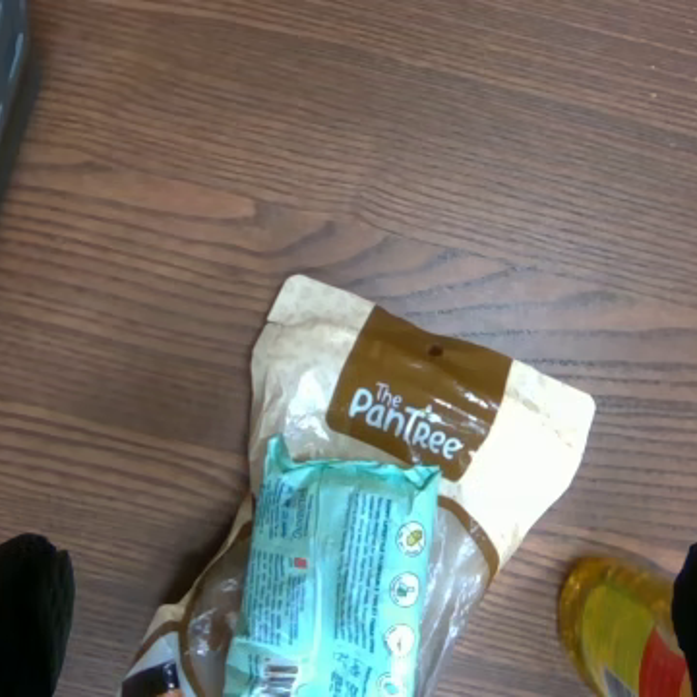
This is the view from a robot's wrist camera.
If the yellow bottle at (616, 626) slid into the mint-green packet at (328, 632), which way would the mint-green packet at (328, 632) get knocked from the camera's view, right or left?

left

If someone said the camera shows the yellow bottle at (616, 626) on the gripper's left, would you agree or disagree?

disagree

